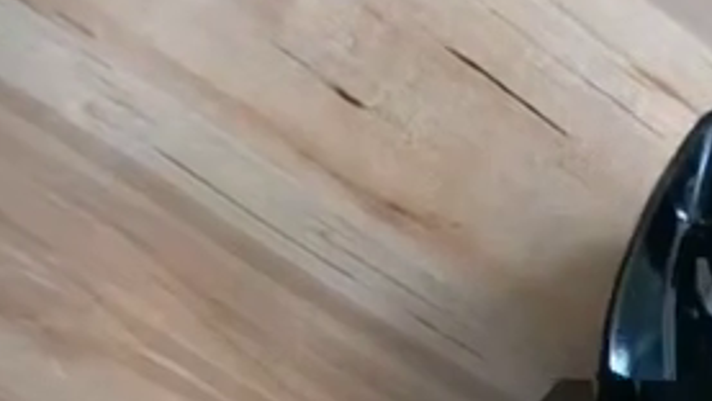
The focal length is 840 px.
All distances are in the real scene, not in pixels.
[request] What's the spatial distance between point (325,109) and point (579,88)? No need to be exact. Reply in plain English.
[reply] My estimate is 4 centimetres.
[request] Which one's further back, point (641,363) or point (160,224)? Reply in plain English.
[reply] Farther: point (160,224)
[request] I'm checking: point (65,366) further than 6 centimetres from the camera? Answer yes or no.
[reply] yes
